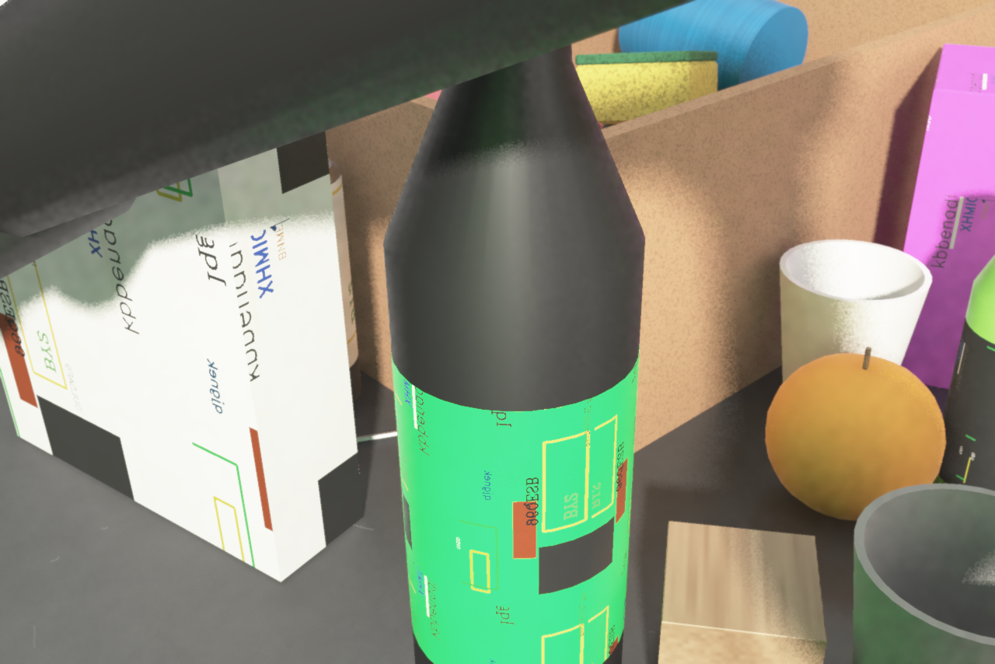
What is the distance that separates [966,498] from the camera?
1.189ft

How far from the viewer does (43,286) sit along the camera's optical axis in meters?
0.47

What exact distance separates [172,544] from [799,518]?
0.28 m

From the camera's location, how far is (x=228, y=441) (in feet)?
1.41

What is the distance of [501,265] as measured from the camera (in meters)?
0.28

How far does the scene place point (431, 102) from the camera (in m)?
0.48

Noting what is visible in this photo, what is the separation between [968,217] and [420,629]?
1.147ft

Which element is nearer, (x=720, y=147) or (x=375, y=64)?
(x=375, y=64)

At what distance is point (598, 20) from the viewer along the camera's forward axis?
0.458ft

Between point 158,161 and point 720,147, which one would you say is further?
point 720,147

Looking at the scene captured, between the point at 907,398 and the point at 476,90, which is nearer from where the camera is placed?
the point at 476,90

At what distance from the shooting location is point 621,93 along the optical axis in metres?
0.60

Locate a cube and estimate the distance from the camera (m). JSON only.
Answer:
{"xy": [740, 597], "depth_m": 0.364}

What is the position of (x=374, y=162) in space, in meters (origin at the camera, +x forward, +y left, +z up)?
(0.521, 0.061, 0.083)

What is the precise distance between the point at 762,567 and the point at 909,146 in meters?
0.33

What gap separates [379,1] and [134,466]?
1.280 ft

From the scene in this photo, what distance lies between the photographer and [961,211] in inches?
20.85

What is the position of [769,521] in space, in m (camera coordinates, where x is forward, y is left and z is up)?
(0.482, -0.124, -0.086)
